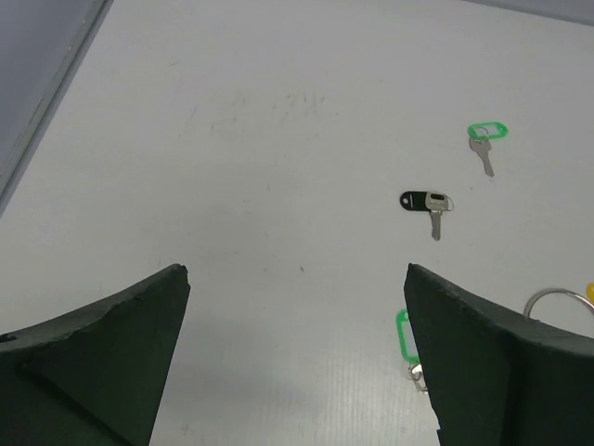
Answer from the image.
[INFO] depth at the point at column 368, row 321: 33.5 centimeters
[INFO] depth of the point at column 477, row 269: 36.2 centimeters
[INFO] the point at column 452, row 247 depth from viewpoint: 36.9 centimeters
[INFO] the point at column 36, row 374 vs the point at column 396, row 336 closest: the point at column 36, row 374
